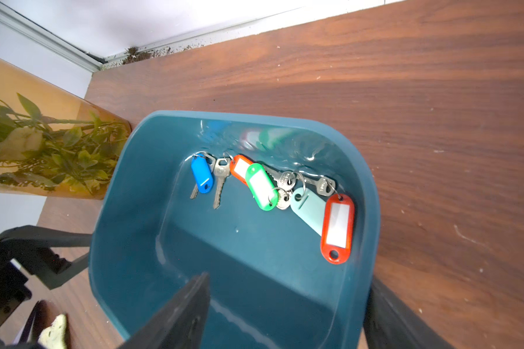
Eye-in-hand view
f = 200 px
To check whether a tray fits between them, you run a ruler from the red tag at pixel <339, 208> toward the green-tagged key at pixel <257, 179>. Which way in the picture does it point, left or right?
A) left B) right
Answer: A)
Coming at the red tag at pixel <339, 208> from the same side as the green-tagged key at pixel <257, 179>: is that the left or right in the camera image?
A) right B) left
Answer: B)
